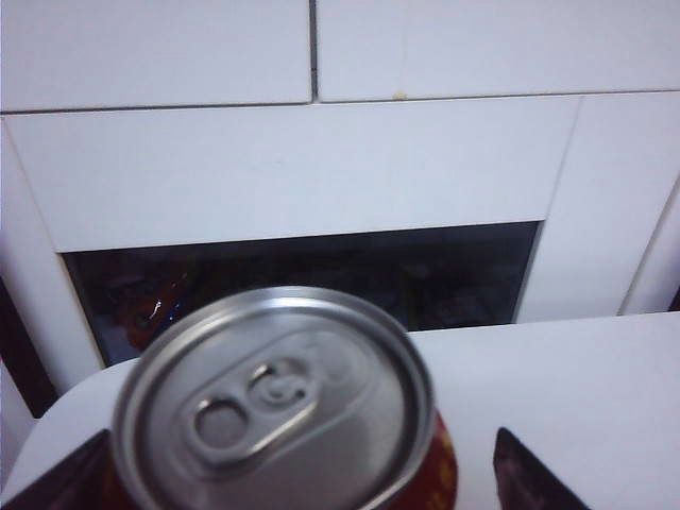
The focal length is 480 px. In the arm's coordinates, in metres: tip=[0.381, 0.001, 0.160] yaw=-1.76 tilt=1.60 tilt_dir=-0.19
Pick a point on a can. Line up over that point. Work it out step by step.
Can: at (284, 397)
Where the gripper would land: (301, 441)
Gap right in the image ~ -0.002 m
Gap up in the image ~ -0.005 m, ignoring height (the point only appears above the landing spot because of the viewpoint)
Image right, in the arm's axes = (cos(yaw), sin(yaw)) = (cos(-1.76), sin(-1.76)) = (-0.188, -0.982)
Image up, in the arm's axes = (-sin(yaw), cos(yaw)) = (0.982, -0.188)
Move = gap right * image right + gap up * image up = -0.002 * (-0.188, -0.982) + (-0.005) * (0.982, -0.188) = (-0.005, 0.003) m
Target = tip + move = (0.381, 0.001) + (-0.005, 0.003) = (0.376, 0.004) m
Distance to move = sqrt((-0.005)**2 + 0.003**2) = 0.006 m
Already lined up (within 0.02 m)? 0.006 < 0.02, so yes
